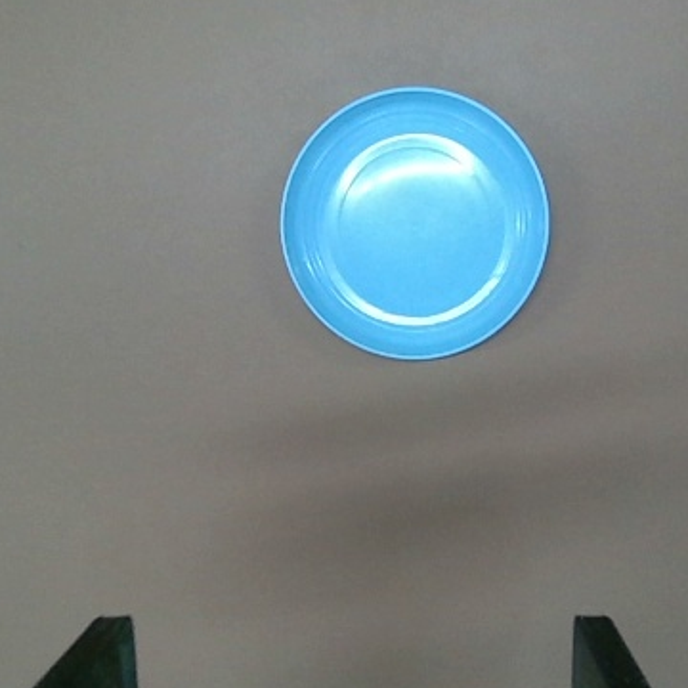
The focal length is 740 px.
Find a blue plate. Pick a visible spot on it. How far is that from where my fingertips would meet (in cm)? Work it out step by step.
Where the fingertips would meet: at (357, 632), depth: about 16.4 cm
Blue plate: at (417, 211), depth: about 56.1 cm
Forward = object depth - fingertip depth = 56.1 - 16.4 = 39.7 cm
Right of the fingertips: about 2.1 cm
Down from the fingertips: about -16.9 cm
Distance = sqrt(forward^2 + right^2 + down^2) = sqrt(39.7^2 + 2.1^2 + (-16.9)^2) = 43.2 cm
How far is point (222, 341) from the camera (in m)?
0.59
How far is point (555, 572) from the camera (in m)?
0.61
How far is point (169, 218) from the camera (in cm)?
57.5
